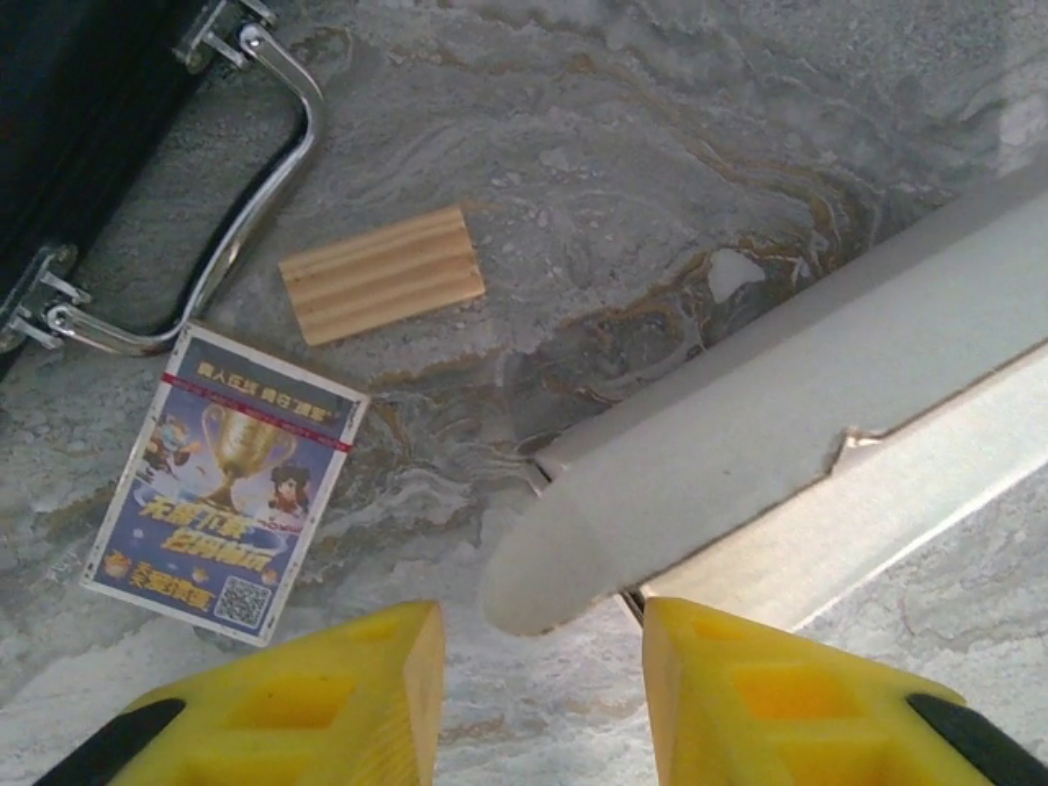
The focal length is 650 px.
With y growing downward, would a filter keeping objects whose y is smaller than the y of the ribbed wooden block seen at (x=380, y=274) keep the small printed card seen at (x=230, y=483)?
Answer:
No
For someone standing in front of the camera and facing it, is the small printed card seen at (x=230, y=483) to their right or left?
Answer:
Right
